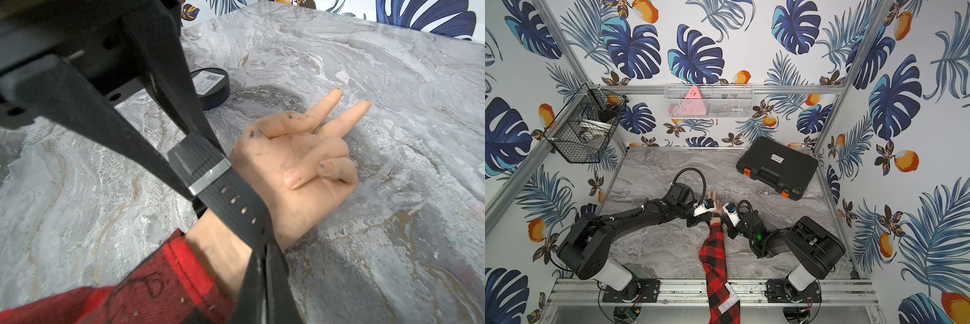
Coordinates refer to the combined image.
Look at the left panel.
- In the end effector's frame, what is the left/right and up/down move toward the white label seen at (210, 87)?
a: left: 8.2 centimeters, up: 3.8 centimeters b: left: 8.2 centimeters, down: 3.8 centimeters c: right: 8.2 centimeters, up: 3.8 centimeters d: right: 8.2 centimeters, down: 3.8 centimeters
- a
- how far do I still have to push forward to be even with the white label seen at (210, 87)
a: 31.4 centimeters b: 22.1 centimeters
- b
